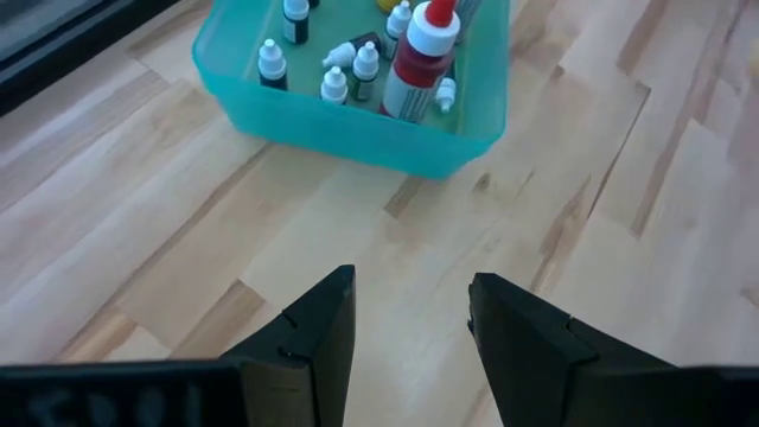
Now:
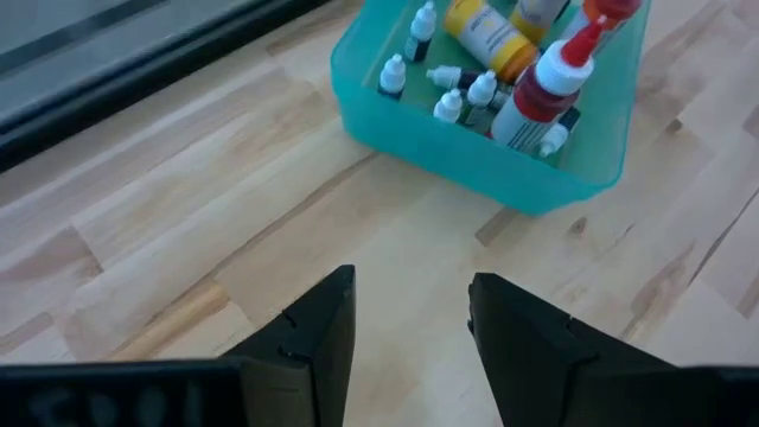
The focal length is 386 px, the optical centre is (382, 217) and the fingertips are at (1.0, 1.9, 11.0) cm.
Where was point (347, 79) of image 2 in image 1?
[220, 74]
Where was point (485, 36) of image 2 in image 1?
[362, 6]
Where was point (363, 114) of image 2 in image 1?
[247, 107]
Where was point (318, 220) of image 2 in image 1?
[220, 224]
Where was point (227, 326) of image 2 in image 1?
[138, 354]
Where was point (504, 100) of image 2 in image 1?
[388, 69]
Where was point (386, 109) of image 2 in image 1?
[270, 99]
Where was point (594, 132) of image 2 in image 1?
[480, 89]
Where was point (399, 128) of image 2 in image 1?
[287, 117]
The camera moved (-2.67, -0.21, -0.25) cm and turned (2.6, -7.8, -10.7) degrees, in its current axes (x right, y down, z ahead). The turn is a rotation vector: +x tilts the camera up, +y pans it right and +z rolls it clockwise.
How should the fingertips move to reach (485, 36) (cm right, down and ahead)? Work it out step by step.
Same point in image 1: (362, 6)
Lens distortion: small
Corrected for the turn = (362, 6) rotated by (-2.6, 7.8, 10.7) degrees = (452, 31)
Shift in x = 452 − 485 = -33 px
Pixels from centre = 452 − 382 = 70 px
Depth = (focal length × move right − pixels from centre × move ahead) / shift = (386 × (-2.67) − 70 × (-0.25)) / (-33) = (-1030.62 − (-17.5)) / (-33) = -1013.12 / (-33) = 30.7 cm
Right of the camera ≈ 8.2 cm
Down from the camera ≈ -14.5 cm
From the fingertips = (right, down, depth) − fingertips = (8.2, -14.5, 30.7) − (1.0, 1.9, 11.0) = (7.2, -16.4, 19.7) cm
If I closed now, would that point be between the fingertips? no
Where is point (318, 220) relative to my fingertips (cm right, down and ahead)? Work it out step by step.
Same point in image 1: (220, 224)
Lens distortion: small
Corrected for the turn = (220, 224) rotated by (-2.6, 7.8, 10.7) degrees = (278, 217)
Shift in x = 278 − 318 = -40 px
Pixels from centre = 278 − 382 = -104 px
Depth = (focal length × move right − pixels from centre × move ahead) / shift = (386 × (-2.67) − (-104) × (-0.25)) / (-40) = (-1030.62 − 26) / (-40) = -1056.62 / (-40) = 26.4 cm
Right of the camera = (x − centre x) × depth / focal length = (318 − 382) × 26.4 / 386 = -4.4 cm
Down from the camera = (y − centre y) × depth / focal length = (220 − 217) × 26.4 / 386 = 0.2 cm
From the fingertips = (right, down, depth) − fingertips = (-4.4, 0.2, 26.4) − (1.0, 1.9, 11.0) = (-5.4, -1.7, 15.4) cm
If I closed now, would that point be between the fingertips? no
